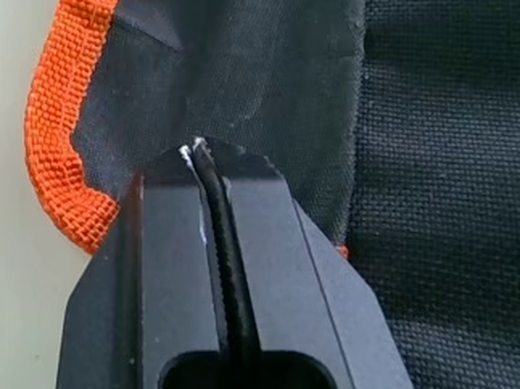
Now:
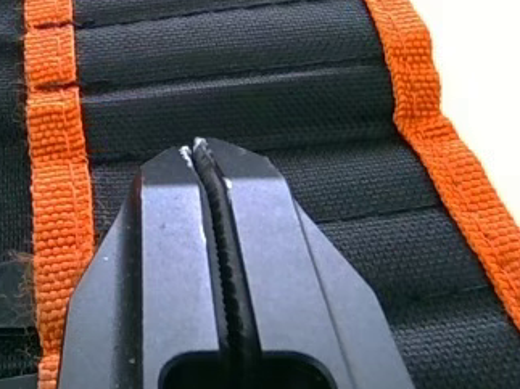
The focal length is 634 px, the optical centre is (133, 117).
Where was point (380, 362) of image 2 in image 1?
on the gripper
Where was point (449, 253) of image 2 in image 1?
out of view
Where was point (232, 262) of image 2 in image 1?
on the gripper
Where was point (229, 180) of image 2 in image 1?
on the gripper
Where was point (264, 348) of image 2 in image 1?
on the gripper
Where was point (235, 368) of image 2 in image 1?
on the gripper
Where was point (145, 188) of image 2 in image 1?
on the gripper
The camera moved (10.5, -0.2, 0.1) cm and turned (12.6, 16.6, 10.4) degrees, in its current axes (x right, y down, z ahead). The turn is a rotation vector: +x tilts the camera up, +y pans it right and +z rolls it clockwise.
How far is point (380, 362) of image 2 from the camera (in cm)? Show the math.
In image 1: it moves with the camera, so can't triangulate
Estimated depth ~ 5.8 cm
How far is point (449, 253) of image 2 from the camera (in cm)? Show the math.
In image 1: out of view, so can't triangulate
Estimated depth ~ 9.7 cm
